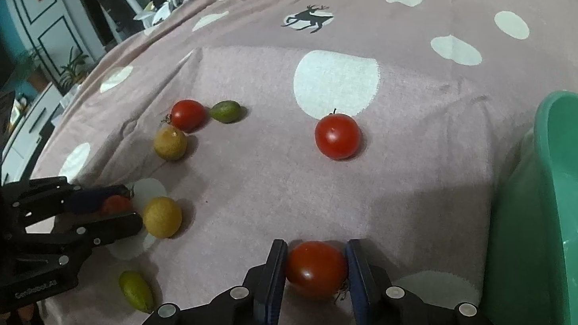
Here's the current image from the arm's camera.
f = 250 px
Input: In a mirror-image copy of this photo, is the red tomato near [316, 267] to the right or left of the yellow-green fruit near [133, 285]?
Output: left
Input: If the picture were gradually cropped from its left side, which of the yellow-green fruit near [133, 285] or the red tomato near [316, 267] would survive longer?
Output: the red tomato
